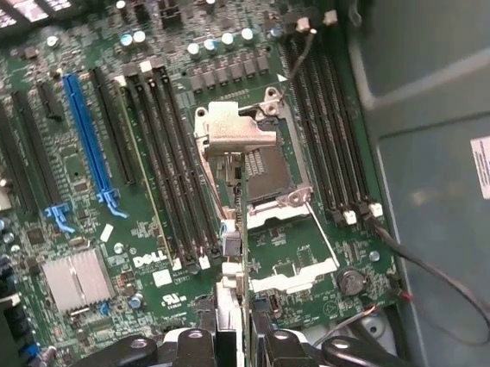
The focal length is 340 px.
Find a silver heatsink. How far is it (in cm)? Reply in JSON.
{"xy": [78, 282], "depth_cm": 26.4}
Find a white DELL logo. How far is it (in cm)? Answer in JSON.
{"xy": [159, 256], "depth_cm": 27.2}
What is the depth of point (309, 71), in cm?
25.6
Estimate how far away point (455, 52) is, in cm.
16.3
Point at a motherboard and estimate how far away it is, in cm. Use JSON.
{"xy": [153, 155], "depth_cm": 25.8}
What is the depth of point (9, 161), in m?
0.255
